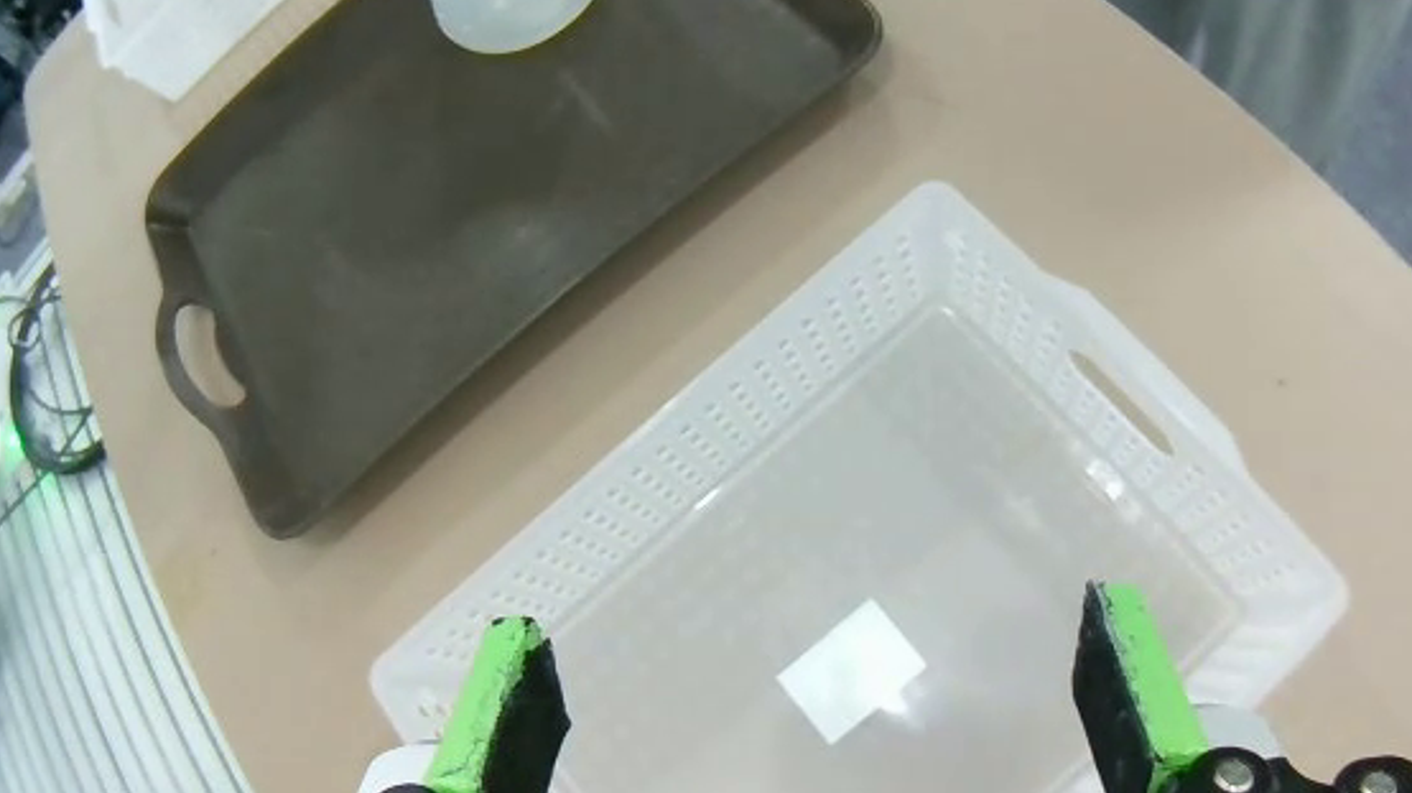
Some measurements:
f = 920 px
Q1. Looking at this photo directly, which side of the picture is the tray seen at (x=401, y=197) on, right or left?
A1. left

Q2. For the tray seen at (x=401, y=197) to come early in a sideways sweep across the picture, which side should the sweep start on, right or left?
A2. left

